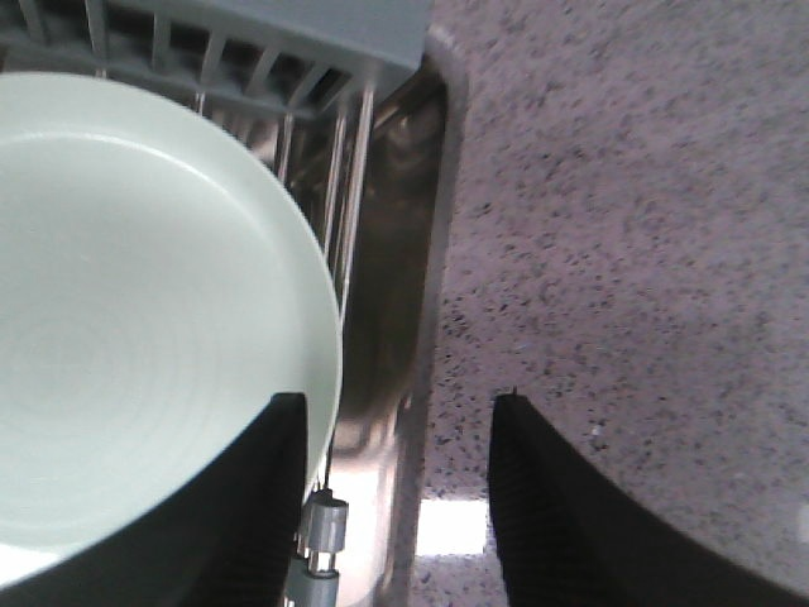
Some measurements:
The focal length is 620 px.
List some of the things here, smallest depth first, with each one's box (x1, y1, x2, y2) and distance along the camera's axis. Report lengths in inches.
1. gray plastic utensil holder: [0, 0, 430, 119], 8.0 in
2. white plate: [0, 75, 341, 584], 8.4 in
3. metal dish rack: [0, 0, 429, 606], 8.5 in

